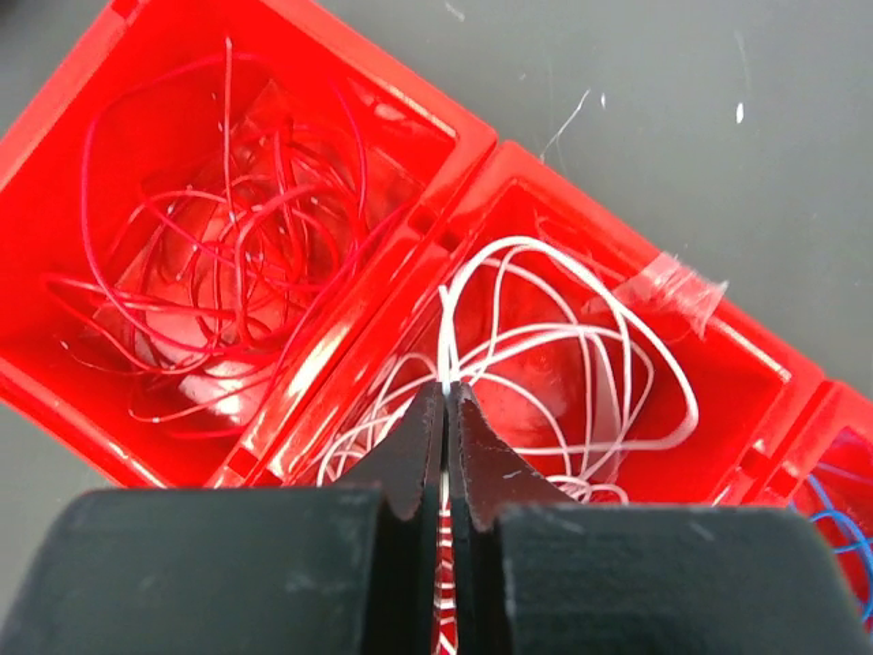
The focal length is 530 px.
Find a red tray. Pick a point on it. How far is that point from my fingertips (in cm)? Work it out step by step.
Where the fingertips would meet: pixel (447, 397), depth ≈ 14.9 cm
Red tray: pixel (141, 40), depth ≈ 16.6 cm
Ahead = object depth - fingertip depth = 16.6 - 14.9 = 1.7 cm
Right of the fingertips ≈ -9.6 cm
Down from the fingertips ≈ -11.0 cm
Distance = √(ahead² + right² + down²) = √(1.7² + (-9.6)² + (-11.0)²) = 14.7 cm
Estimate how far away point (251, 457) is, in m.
0.15
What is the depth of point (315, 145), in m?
0.23
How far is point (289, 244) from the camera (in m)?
0.22
